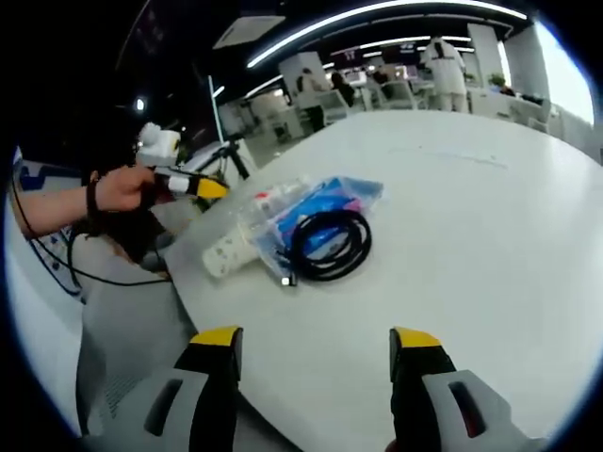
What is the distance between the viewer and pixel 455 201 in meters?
0.250

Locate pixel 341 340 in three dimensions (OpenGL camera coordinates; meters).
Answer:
(0.030, -0.103, -0.173)

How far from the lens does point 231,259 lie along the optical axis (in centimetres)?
27.3

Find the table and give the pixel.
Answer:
[490, 217]

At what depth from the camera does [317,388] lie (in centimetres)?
14.2

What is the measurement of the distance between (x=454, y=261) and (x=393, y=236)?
0.293 ft

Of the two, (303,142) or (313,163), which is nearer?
(313,163)

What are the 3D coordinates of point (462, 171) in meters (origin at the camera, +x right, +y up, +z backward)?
(0.301, 0.125, -0.299)

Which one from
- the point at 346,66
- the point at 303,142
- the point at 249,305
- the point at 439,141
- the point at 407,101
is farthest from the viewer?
the point at 346,66

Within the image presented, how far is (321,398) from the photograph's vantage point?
0.435ft

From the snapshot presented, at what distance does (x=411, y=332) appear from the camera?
9.1cm

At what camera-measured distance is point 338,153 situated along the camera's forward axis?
53.7cm

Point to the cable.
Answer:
(330, 243)

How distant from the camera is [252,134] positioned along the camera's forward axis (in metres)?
4.277

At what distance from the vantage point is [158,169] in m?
0.240

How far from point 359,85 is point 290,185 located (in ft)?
11.687

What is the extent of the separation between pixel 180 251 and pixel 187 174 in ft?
0.820

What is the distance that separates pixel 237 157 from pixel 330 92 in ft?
8.161

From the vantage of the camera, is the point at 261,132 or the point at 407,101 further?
the point at 261,132
